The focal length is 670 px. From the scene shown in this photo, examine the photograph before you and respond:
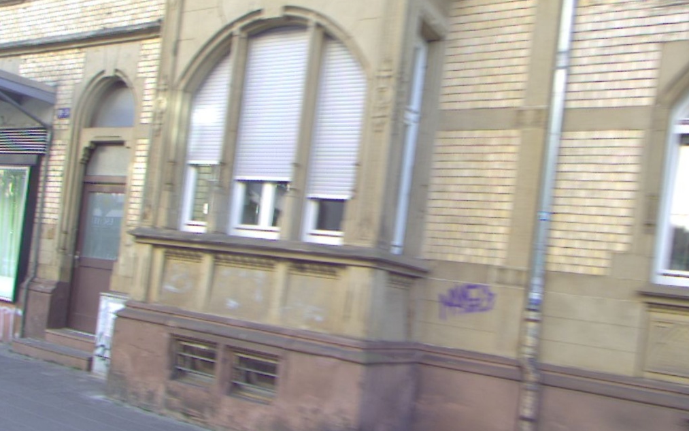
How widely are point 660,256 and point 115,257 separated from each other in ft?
24.0

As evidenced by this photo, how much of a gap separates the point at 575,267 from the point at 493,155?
1292 mm

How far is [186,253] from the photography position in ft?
23.7

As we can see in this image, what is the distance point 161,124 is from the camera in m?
7.61

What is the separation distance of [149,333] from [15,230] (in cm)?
602

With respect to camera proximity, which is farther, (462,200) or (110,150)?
(110,150)

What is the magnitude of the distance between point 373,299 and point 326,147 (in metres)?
1.60

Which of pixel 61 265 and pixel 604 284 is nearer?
pixel 604 284

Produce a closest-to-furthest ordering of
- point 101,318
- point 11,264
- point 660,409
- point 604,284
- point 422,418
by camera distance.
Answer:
point 660,409 < point 604,284 < point 422,418 < point 101,318 < point 11,264

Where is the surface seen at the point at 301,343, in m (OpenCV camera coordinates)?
(-0.39, 1.12, 6.05)

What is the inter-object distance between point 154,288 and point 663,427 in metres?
5.24

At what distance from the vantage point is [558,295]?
6009 millimetres

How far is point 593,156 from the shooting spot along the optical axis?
19.9ft

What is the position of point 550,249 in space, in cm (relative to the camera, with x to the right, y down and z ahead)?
(190, 30, 612)

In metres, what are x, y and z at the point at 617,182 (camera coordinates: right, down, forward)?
(2.41, -0.28, 5.88)

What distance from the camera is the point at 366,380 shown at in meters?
5.63

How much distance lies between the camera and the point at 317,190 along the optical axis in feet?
21.8

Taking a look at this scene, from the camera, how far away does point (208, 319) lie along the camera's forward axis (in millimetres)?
6770

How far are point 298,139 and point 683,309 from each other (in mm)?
3764

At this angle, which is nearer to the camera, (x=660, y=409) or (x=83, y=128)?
(x=660, y=409)

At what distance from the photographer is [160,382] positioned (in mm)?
6938

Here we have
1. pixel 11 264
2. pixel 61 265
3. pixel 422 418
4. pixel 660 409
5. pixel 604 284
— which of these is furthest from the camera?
pixel 11 264

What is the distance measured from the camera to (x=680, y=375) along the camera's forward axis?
5357 mm
